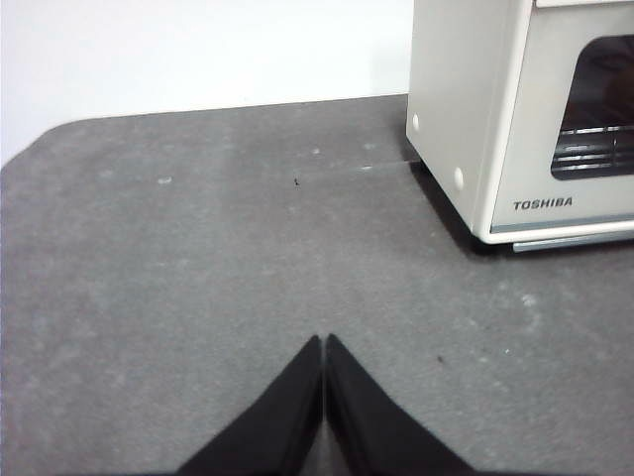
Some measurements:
| the point at (101,32) compared to the point at (534,385), nearer | the point at (534,385) |
| farther one between the point at (191,206) and the point at (440,415) | the point at (191,206) |
| the point at (319,239) vs the point at (169,92) closest | the point at (319,239) |
